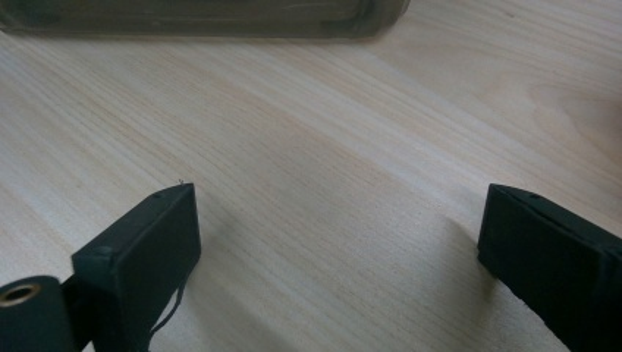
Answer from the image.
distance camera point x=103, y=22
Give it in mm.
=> 148 millimeters
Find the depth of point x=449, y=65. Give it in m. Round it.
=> 0.14 meters
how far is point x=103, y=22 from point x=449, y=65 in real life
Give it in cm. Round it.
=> 16 centimeters
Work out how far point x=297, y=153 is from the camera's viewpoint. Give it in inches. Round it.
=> 5 inches
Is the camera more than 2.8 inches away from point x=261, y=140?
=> Yes
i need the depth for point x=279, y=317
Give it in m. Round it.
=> 0.09 meters
